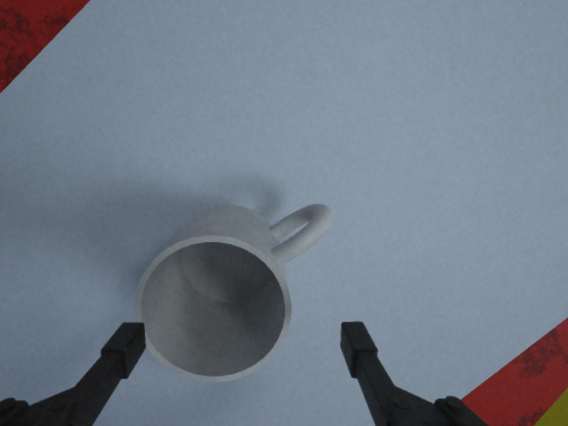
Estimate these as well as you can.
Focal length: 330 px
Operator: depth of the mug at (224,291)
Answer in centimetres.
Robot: Somewhere near 23.5 centimetres.
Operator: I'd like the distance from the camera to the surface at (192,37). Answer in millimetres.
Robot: 206 millimetres or so.
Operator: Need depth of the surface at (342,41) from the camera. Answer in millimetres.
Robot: Depth: 212 millimetres.
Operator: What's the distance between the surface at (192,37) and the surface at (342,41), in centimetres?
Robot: About 9.6 centimetres.
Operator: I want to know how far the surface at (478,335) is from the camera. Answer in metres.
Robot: Around 0.259 metres.
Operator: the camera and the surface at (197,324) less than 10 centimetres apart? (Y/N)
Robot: N
